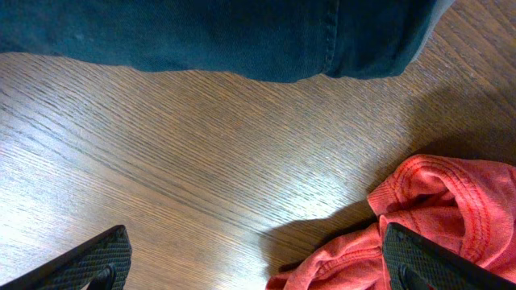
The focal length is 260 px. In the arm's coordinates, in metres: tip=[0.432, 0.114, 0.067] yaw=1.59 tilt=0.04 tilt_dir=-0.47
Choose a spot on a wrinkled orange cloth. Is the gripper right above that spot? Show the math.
Wrinkled orange cloth: at (447, 196)
Where the gripper would land: (259, 142)
Offset right in the picture ≈ 0.114 m
Offset up in the picture ≈ -0.027 m
Picture right, in the arm's axes = (cos(yaw), sin(yaw)) = (cos(1.59), sin(1.59)) = (-0.019, 1.000)
Picture up, in the arm's axes = (-sin(yaw), cos(yaw)) = (-1.000, -0.019)
Move = offset right * picture right + offset up * picture up = 0.114 * (-0.019, 1.000) + (-0.027) * (-1.000, -0.019) = (0.025, 0.115) m
Goal = tip + move = (0.432, 0.114) + (0.025, 0.115) = (0.457, 0.229) m
Distance to move = sqrt(0.025^2 + 0.115^2) = 0.118 m
Lined up (within 0.02 m)? 0.118 >= 0.02, so no
